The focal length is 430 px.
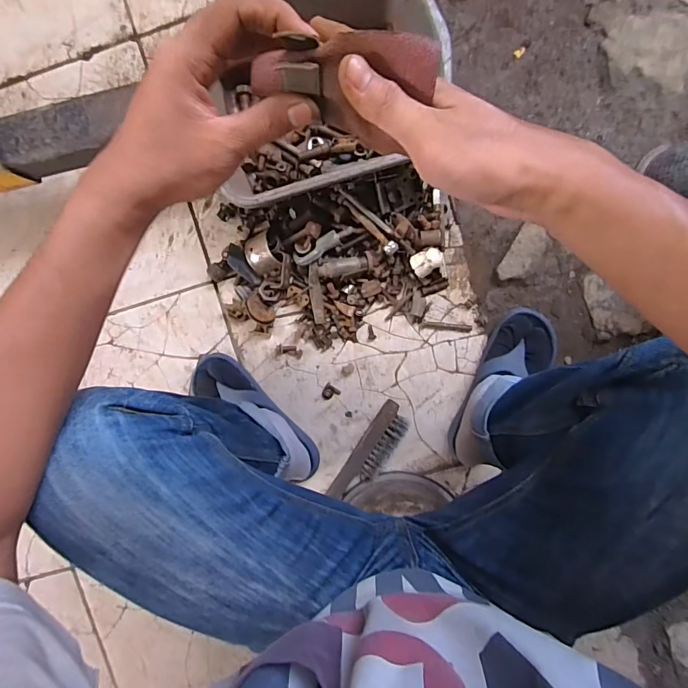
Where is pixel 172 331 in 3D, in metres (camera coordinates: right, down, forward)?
(-0.288, -0.021, 0.728)

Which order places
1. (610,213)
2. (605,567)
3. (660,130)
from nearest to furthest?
(610,213), (605,567), (660,130)

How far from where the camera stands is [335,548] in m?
0.43

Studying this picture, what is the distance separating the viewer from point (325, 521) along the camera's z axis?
1.440ft

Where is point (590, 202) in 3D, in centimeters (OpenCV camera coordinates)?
(11.9, -6.8, 21.1)

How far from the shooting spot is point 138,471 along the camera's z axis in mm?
286

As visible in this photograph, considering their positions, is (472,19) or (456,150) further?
(472,19)

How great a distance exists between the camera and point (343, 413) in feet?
2.36

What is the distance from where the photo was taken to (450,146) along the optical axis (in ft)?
0.68

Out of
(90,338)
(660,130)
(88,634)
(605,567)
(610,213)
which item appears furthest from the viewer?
(88,634)

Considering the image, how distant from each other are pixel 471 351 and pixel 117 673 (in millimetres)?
833

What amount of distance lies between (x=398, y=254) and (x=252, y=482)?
1.429ft

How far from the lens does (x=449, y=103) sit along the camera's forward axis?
0.698 feet

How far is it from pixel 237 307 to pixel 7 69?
0.56 meters

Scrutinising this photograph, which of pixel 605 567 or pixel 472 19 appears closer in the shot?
pixel 605 567

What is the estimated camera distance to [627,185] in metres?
0.20

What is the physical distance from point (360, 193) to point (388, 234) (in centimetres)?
7.8

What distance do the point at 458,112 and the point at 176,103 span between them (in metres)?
0.14

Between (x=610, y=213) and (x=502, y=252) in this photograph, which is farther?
(x=502, y=252)

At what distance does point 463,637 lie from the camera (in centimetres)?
30.3

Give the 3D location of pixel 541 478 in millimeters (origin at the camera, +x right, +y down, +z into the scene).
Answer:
(162, 110, 355)

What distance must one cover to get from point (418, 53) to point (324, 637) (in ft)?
1.23

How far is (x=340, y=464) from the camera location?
2.367 ft
